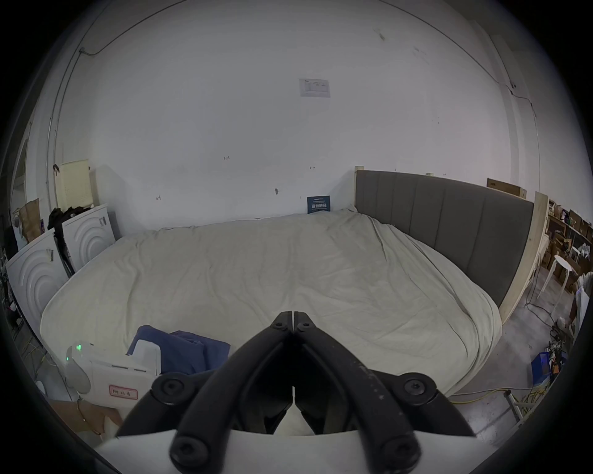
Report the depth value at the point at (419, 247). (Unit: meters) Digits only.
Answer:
0.546
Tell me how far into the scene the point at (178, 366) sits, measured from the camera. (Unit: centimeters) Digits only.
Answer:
21.6
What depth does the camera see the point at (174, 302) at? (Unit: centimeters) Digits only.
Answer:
41.3
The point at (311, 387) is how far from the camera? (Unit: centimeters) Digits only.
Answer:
7.0
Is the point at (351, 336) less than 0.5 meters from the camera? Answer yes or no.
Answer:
yes
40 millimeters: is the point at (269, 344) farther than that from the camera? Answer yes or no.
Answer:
yes
